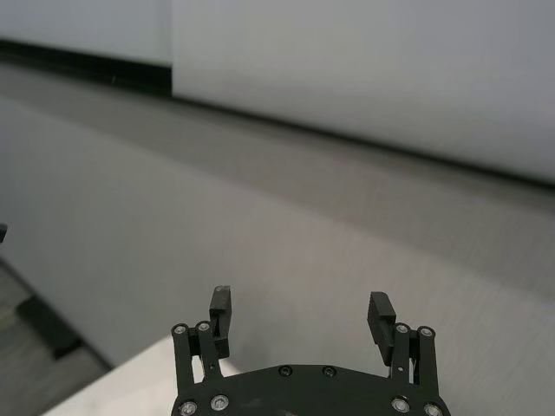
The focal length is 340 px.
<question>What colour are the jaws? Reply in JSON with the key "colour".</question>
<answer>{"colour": "black"}</answer>
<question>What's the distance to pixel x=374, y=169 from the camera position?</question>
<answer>It's roughly 17.6 inches from the lens.</answer>
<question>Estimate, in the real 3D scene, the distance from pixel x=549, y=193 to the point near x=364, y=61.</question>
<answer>I'd say 9.7 inches.</answer>
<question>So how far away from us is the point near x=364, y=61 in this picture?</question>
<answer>15.4 inches, roughly.</answer>
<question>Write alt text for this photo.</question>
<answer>A wrist camera's view of an open gripper in front of a plain, pale grey surface with dark gaps along its upper edge.</answer>
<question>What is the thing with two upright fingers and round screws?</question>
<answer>It is a robot gripper with its jaws open.</answer>
